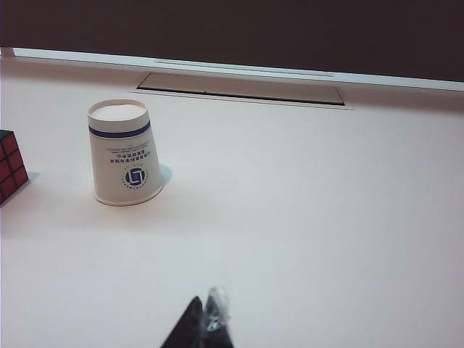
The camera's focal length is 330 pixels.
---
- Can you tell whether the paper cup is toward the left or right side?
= left
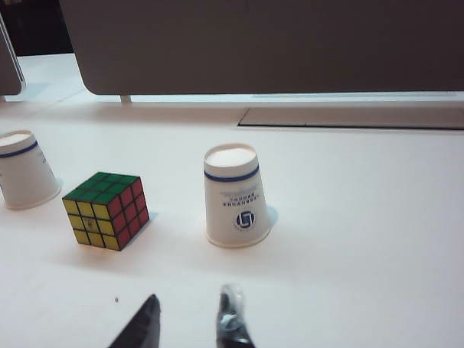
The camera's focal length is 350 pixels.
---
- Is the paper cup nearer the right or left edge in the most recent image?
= left
